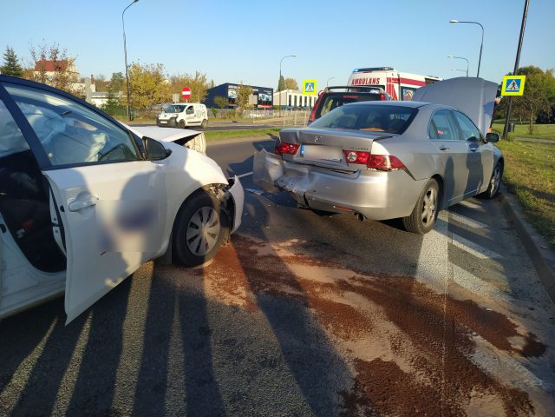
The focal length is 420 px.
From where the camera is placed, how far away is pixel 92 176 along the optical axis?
2799mm

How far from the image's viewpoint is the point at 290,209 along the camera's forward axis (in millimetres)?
6363

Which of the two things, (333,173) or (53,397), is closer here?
(53,397)

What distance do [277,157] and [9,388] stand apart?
153 inches

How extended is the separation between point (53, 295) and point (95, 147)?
1091mm

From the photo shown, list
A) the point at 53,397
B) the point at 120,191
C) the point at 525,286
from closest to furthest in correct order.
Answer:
the point at 53,397 < the point at 120,191 < the point at 525,286

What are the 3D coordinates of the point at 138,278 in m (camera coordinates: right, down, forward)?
(-1.22, 0.61, 3.70)

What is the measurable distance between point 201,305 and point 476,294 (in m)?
2.42

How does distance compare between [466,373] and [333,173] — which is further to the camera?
[333,173]

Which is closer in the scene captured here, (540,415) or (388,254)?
(540,415)

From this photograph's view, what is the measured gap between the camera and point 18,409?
2.17m

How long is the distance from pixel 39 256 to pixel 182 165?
137 centimetres

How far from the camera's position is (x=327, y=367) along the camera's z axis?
262 cm

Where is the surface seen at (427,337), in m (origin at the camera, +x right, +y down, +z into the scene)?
(1.06, 0.92, 3.00)

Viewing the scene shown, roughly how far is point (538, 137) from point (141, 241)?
3323cm

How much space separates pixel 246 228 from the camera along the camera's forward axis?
212 inches

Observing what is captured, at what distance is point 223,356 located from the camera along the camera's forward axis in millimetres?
2670

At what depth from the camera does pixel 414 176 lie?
475 centimetres

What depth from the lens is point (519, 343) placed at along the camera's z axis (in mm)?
3006

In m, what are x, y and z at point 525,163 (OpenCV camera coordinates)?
(7.29, -1.32, 12.45)

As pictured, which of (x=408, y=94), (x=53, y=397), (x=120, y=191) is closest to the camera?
(x=53, y=397)

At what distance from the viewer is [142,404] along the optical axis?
7.37 feet

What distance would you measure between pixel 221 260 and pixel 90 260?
1726 mm
